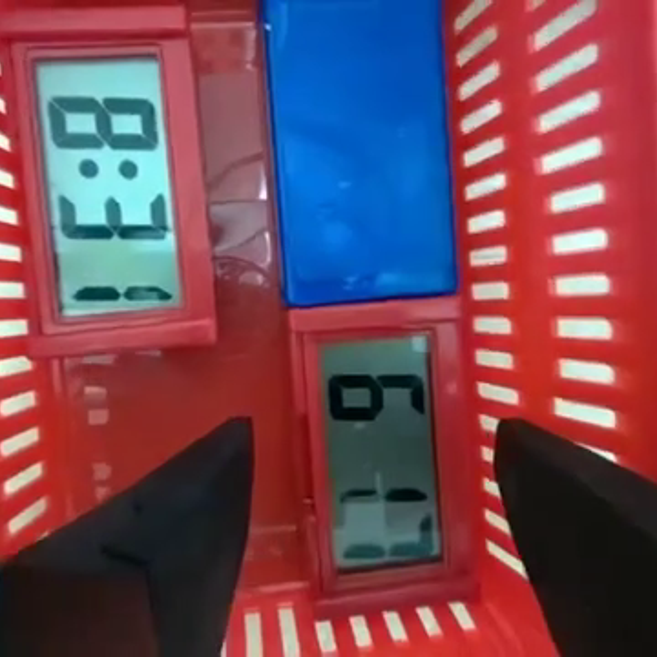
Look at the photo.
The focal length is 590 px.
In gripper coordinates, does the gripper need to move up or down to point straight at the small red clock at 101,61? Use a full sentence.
To aim directly at the small red clock at 101,61, the end effector must shift, in its own frame, up.
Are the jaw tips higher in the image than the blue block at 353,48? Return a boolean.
False.
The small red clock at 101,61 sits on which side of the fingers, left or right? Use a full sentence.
To reach the small red clock at 101,61, the hand has to go left.
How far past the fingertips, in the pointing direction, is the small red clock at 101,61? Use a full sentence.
The approach depth from the fingertips to the small red clock at 101,61 is about 2.8 cm.
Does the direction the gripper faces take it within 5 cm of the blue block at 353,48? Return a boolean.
false
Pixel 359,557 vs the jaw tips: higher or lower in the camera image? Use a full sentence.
In the camera image, pixel 359,557 appears lower than the jaw tips.
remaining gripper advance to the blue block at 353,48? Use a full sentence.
Looking down the gripper's axis, the fingertips are behind the blue block at 353,48 by 2.6 cm.
